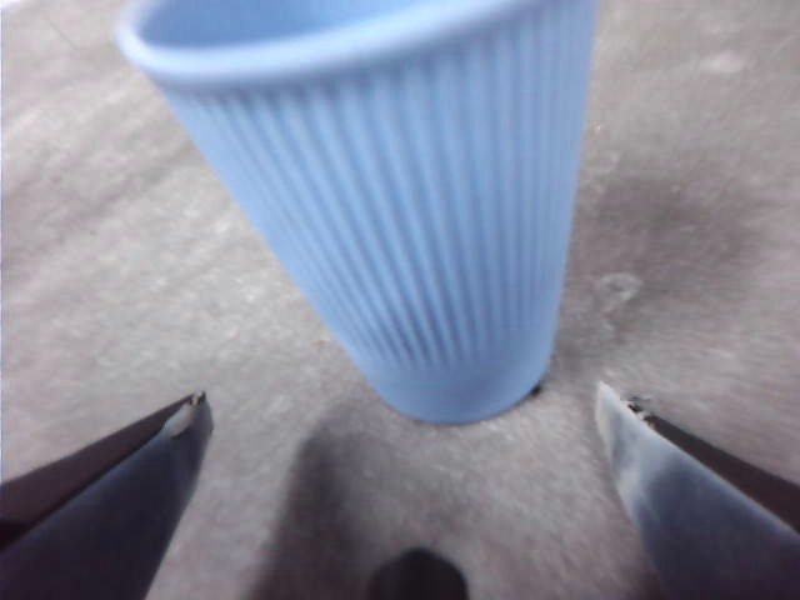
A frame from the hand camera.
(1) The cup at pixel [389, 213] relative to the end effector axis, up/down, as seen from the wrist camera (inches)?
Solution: up: 2.1
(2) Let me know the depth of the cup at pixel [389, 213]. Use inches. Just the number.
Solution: 3.5
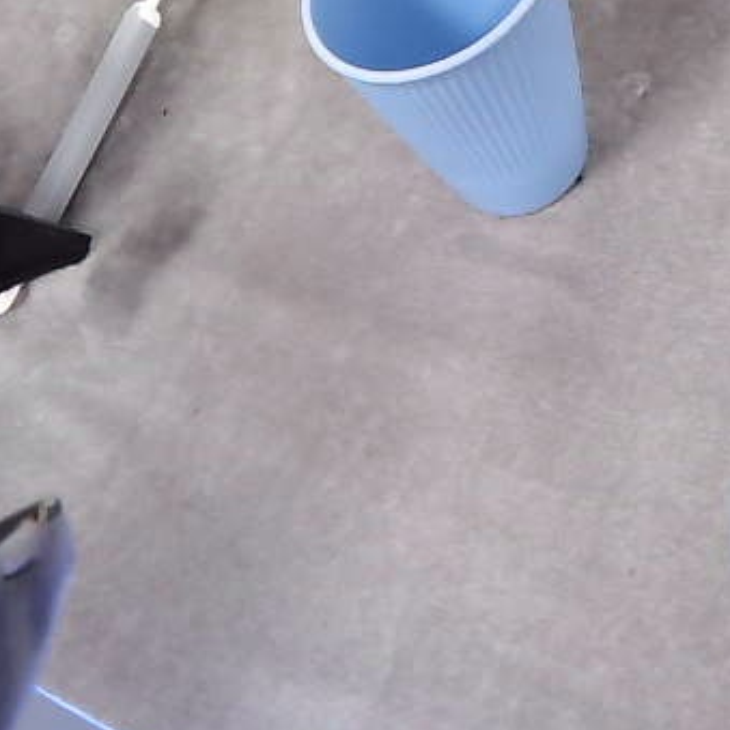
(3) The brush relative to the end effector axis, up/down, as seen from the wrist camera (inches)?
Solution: up: 0.4
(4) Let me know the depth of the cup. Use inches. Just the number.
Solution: 14.4
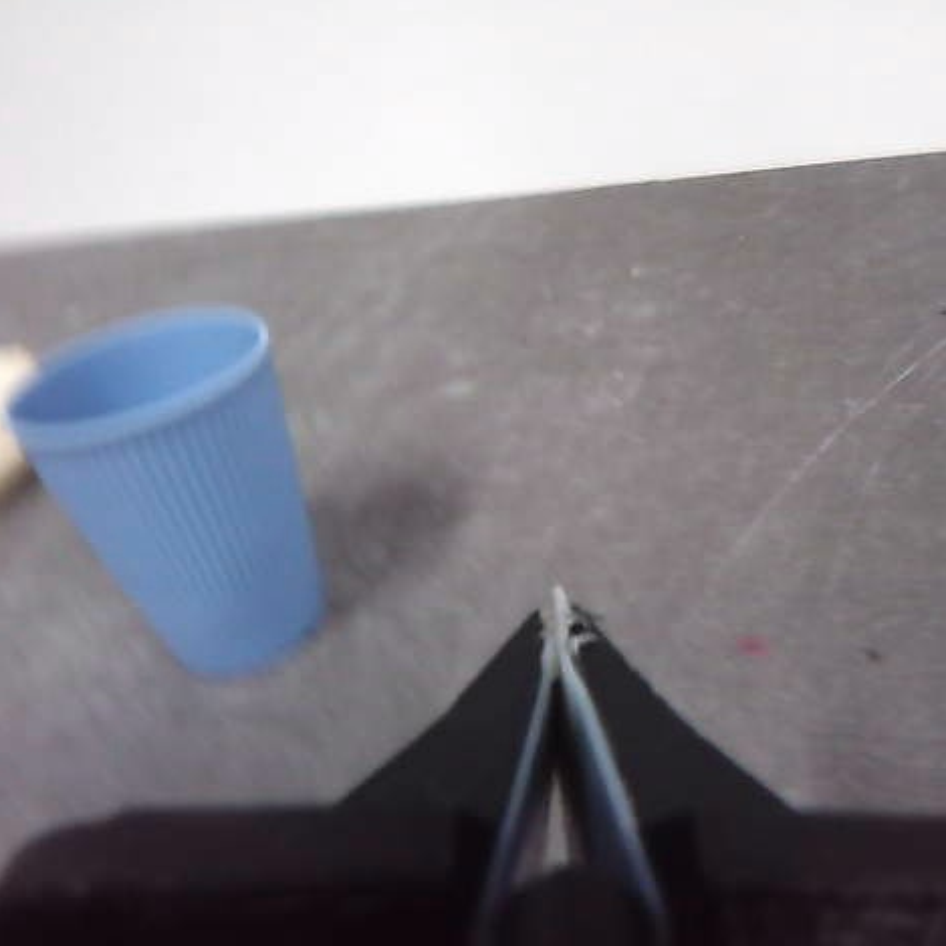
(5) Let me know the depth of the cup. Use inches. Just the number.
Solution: 10.7
